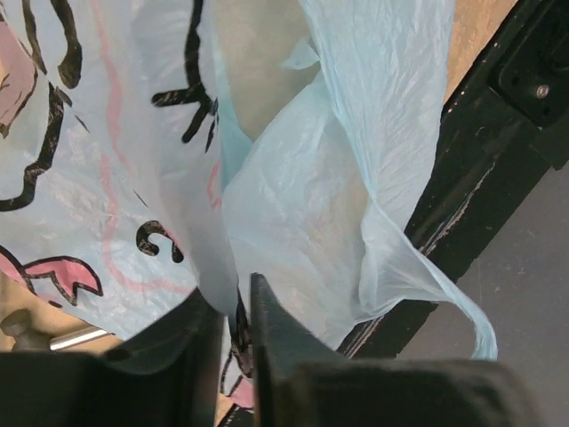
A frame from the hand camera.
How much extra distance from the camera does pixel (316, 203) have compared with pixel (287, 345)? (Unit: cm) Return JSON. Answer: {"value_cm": 17.9}
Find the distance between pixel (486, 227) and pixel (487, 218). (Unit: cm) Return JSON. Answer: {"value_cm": 0.8}
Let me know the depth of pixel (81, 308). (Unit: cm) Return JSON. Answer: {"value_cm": 16.0}
